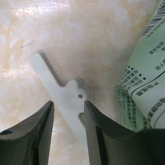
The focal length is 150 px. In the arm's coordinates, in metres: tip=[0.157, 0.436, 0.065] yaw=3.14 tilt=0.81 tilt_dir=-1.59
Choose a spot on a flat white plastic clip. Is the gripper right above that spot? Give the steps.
Flat white plastic clip: pixel (65, 93)
Spot straight below the gripper: (69, 98)
Error right in the picture ≈ -0.005 m
Error up in the picture ≈ 0.006 m
Picture right, in the arm's axes = (cos(yaw), sin(yaw)) = (cos(3.14), sin(3.14)) = (-1.000, 0.002)
Picture up, in the arm's axes = (-sin(yaw), cos(yaw)) = (-0.002, -1.000)
Move = error right × picture right + error up × picture up = -0.005 × (-1.000, 0.002) + 0.006 × (-0.002, -1.000) = (0.005, -0.006) m
New position = tip + move = (0.157, 0.436) + (0.005, -0.006) = (0.162, 0.430) m
Length of the move = √(0.005² + (-0.006)²) = 0.008 m
Lined up (within 0.02 m)? 0.008 < 0.02, so yes
